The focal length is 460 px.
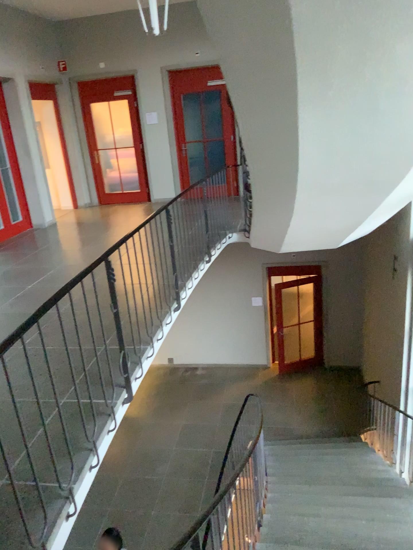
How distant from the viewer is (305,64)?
79.1 inches

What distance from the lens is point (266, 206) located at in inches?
169

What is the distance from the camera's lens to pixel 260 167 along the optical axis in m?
3.38

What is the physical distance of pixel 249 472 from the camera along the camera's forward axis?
3076mm

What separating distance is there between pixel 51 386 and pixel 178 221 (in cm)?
267

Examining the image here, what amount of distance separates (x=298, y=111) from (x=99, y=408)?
2087mm

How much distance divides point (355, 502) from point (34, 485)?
3.54m

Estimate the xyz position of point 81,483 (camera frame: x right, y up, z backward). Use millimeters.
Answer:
(-617, -1070, -2277)

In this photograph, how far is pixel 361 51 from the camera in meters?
1.91

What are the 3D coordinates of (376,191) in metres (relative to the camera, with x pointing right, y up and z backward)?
(1.35, 0.62, -3.62)

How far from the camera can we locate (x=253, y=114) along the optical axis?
257 centimetres

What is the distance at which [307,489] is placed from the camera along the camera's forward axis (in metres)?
4.83

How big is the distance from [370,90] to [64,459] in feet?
7.87

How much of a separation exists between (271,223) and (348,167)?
5.63ft

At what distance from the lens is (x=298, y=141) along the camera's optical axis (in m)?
2.74

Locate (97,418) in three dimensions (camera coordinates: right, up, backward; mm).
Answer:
(-654, -904, -2750)

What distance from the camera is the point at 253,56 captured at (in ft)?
6.74
